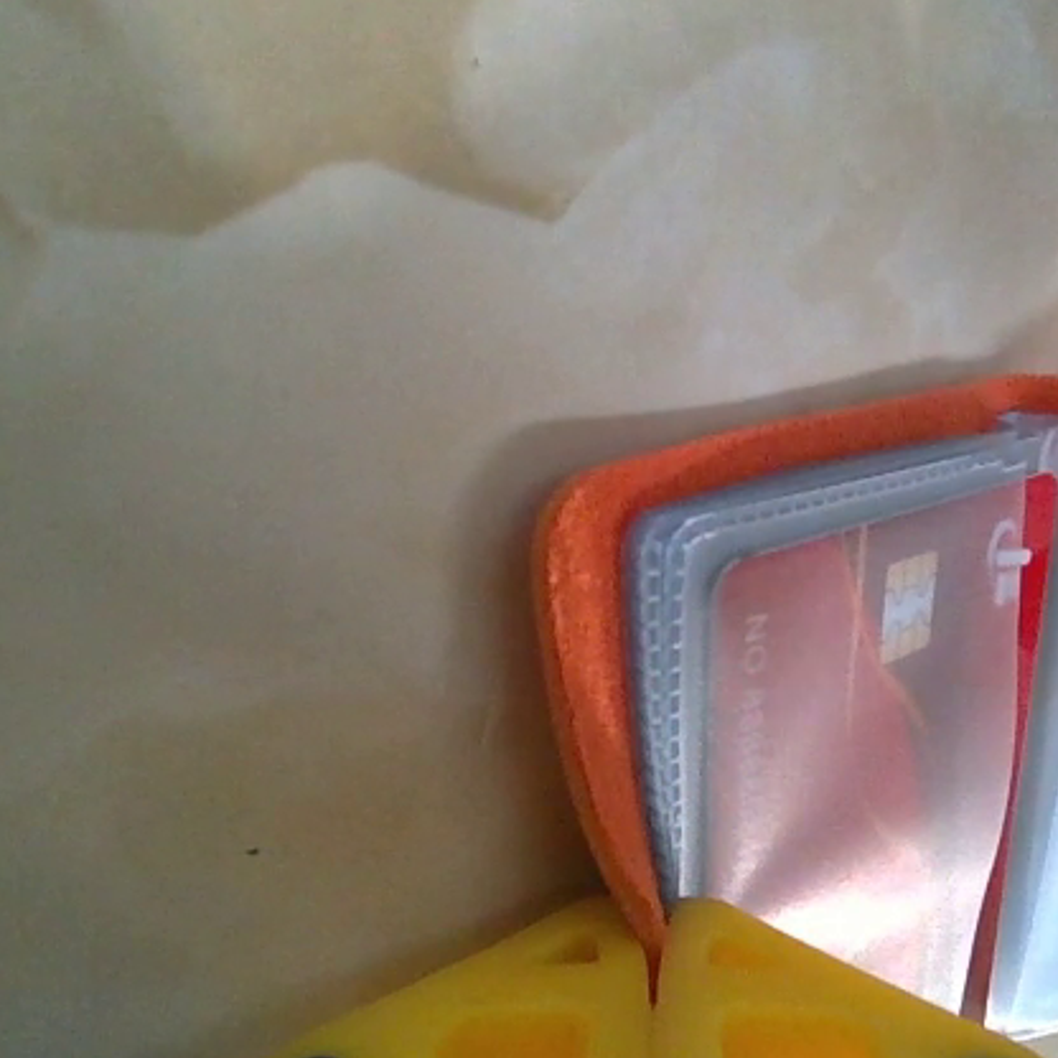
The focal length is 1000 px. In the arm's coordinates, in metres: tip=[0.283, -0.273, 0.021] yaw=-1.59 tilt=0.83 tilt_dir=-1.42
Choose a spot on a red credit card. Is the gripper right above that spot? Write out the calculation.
Red credit card: at (865, 710)
Spot straight below the gripper: (603, 925)
Offset right in the picture: about 0.025 m
Offset up in the picture: about 0.018 m
Picture right, in the arm's axes = (cos(yaw), sin(yaw)) = (cos(-1.59), sin(-1.59)) = (-0.019, -1.000)
Picture up, in the arm's axes = (-sin(yaw), cos(yaw)) = (1.000, -0.019)
Move = offset right * picture right + offset up * picture up = 0.025 * (-0.019, -1.000) + 0.018 * (1.000, -0.019) = (0.018, -0.025) m
Goal = tip + move = (0.283, -0.273) + (0.018, -0.025) = (0.301, -0.298) m
Distance to move = sqrt(0.018^2 + (-0.025)^2) = 0.031 m
Lined up (within 0.02 m)? 0.031 >= 0.02, so no
